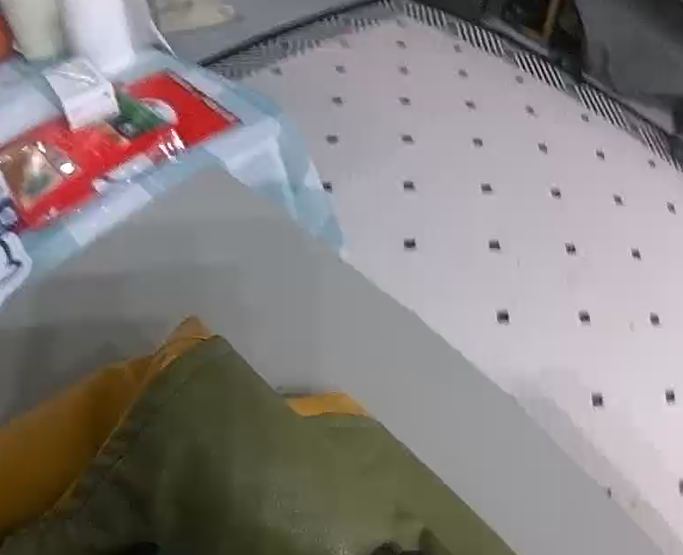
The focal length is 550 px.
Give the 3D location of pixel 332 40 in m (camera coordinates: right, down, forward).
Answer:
(-0.009, -0.650, 1.418)

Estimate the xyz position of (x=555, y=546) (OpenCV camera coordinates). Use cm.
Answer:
(8.8, 10.0, 18.9)

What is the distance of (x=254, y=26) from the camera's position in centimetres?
142.9

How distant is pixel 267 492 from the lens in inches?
4.42

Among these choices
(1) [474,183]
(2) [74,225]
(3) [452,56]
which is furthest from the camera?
(3) [452,56]

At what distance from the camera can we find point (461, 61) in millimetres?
1384

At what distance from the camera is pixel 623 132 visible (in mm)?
1255

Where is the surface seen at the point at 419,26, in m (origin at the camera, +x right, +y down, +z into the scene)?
(0.238, -0.746, 1.505)

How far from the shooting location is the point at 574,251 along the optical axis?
0.973 meters

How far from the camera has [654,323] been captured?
2.903 feet

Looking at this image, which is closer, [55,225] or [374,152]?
[55,225]

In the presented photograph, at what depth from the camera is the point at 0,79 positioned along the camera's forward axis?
0.569m

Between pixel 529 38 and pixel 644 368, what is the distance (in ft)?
3.593

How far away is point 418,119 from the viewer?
1.191m

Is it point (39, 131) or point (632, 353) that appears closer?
point (39, 131)

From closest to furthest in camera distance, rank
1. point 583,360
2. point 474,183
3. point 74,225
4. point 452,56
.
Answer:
point 74,225
point 583,360
point 474,183
point 452,56

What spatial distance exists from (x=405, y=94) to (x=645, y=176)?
584 millimetres

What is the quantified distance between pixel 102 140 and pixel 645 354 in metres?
0.856

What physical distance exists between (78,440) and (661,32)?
5.132 feet

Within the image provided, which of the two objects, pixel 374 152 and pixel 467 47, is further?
pixel 467 47

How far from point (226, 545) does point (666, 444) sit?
0.856 meters

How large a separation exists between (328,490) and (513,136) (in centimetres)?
119.2

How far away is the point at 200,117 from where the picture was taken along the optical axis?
1.724 ft
